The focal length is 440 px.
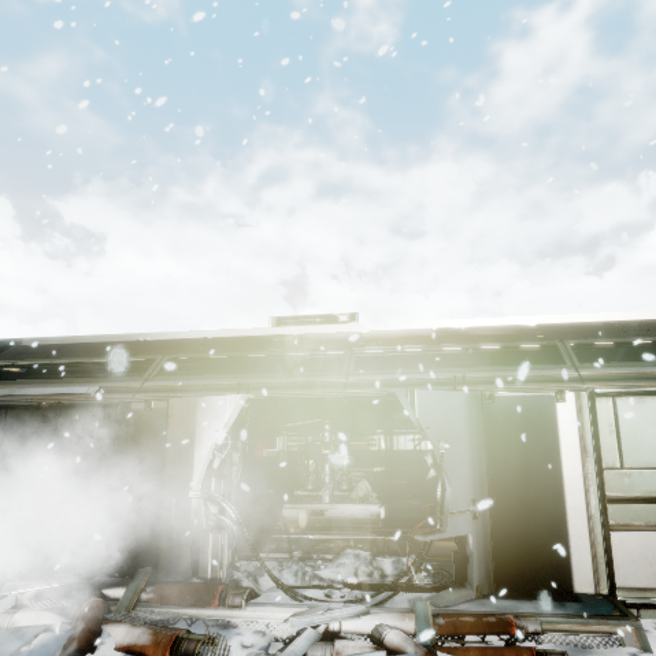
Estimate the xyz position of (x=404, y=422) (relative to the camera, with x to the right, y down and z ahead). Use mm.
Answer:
(2606, 3224, 14380)

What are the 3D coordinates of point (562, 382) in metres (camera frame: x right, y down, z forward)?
(3.54, 0.85, 6.31)

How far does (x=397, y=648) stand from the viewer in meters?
4.47

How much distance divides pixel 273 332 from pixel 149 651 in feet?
21.5

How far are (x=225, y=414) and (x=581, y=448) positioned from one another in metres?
5.05

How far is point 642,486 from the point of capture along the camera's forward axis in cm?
546

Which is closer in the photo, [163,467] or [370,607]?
[370,607]

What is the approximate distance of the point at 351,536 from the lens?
10.4m

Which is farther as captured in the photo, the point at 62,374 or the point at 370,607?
the point at 62,374

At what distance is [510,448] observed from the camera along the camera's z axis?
6.04m

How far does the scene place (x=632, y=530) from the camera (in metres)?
5.38

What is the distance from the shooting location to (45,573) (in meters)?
6.68

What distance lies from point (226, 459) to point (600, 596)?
5537 millimetres

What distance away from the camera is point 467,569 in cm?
563

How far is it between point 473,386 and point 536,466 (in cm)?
141

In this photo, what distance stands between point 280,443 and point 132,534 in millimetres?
8235

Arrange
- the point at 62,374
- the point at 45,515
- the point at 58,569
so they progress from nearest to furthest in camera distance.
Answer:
1. the point at 58,569
2. the point at 45,515
3. the point at 62,374

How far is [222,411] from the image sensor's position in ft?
20.7

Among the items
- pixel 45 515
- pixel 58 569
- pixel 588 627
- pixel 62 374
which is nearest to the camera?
pixel 588 627

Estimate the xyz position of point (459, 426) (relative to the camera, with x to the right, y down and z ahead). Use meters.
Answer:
(1.83, 1.38, 5.87)

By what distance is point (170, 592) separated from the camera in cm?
585

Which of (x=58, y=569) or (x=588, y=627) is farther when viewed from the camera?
(x=58, y=569)

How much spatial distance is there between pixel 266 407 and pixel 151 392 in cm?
696
